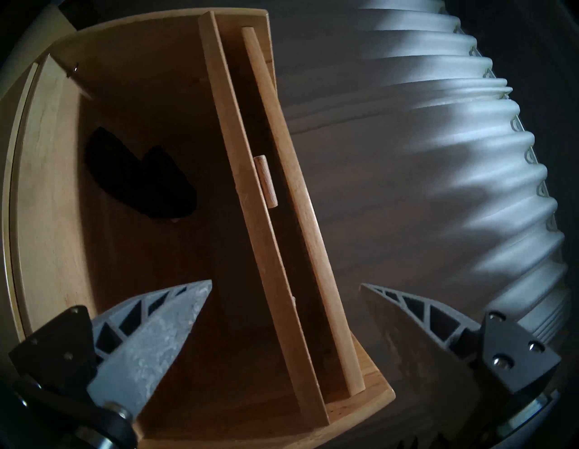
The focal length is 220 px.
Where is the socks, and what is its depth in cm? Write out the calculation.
Location: (141, 178)
Edge pixels: (85, 144), (196, 205)
Apparent size = √((196 − 85)² + (205 − 144)²) = 127 px
Real size ≈ 15.1 cm
Distance from the camera = focal length × real size / apparent size = 220 × 15.1 / 127 = 26.2 cm
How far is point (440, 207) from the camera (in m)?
1.064
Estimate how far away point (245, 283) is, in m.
0.447
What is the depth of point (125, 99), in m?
0.250
